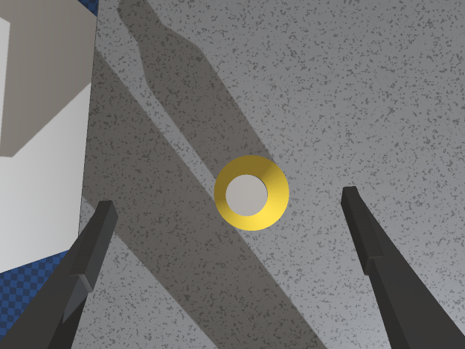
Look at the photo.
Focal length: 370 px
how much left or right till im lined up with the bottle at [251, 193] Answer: 1.3 centimetres to the right
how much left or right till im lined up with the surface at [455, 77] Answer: 23.3 centimetres to the right
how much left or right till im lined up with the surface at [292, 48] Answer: 6.5 centimetres to the right
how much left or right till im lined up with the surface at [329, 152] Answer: 10.1 centimetres to the right
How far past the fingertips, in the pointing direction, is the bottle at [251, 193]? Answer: Around 8.1 centimetres
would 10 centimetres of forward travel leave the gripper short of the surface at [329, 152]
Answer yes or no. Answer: Yes
